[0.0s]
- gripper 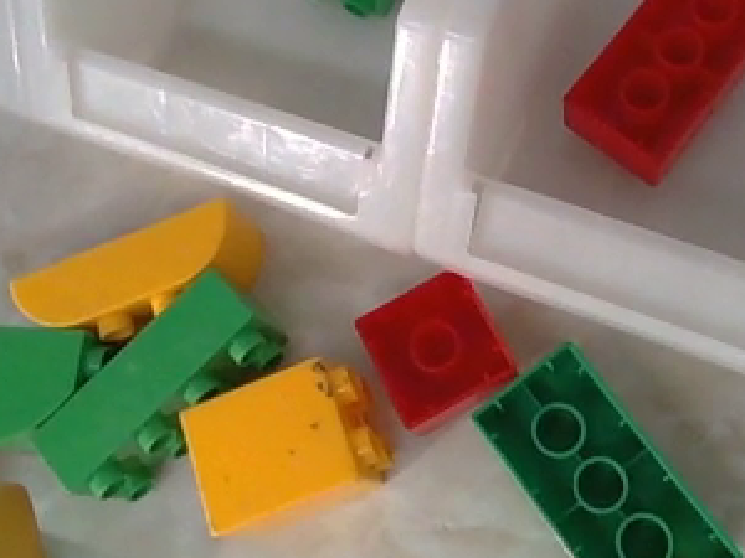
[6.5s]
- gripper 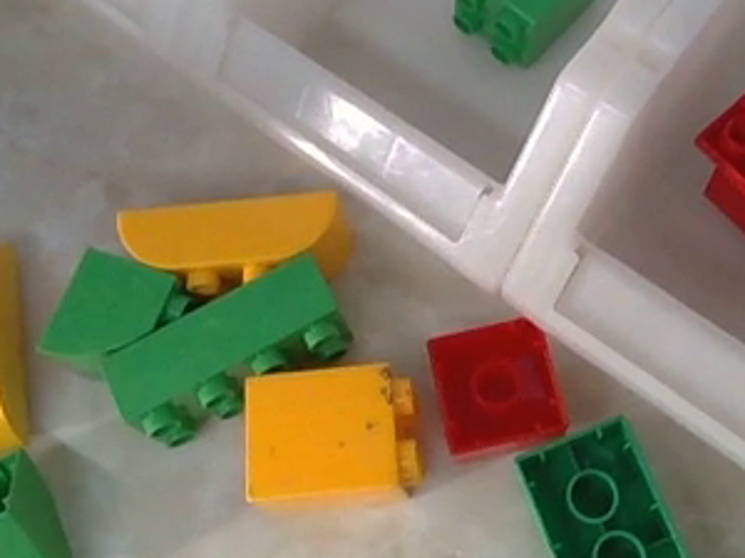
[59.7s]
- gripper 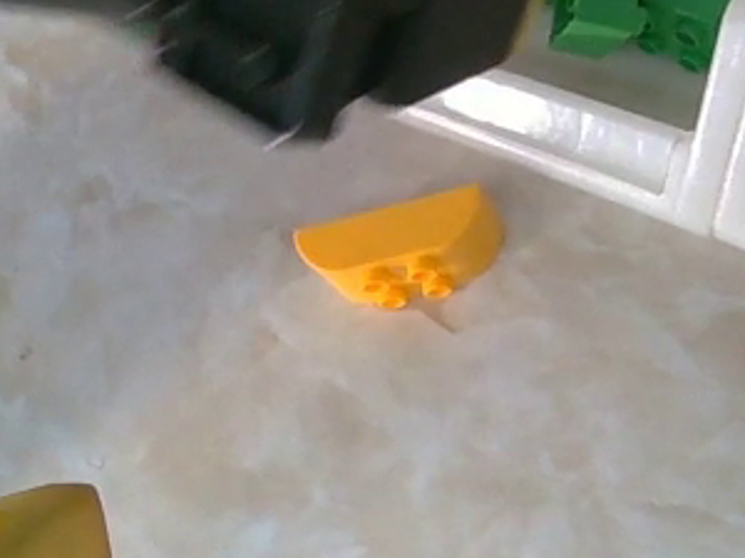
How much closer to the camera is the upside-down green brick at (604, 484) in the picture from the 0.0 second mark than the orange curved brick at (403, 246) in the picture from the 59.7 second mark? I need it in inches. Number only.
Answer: 3
